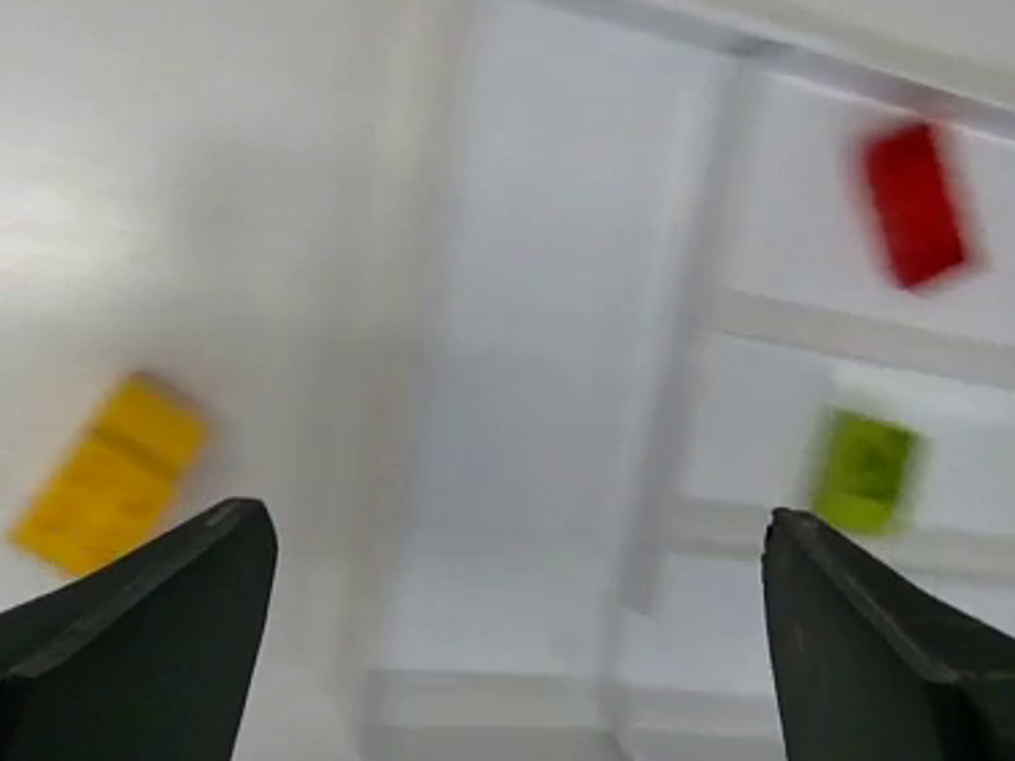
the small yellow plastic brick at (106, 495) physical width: 3.3 cm
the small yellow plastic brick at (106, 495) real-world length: 6.1 cm
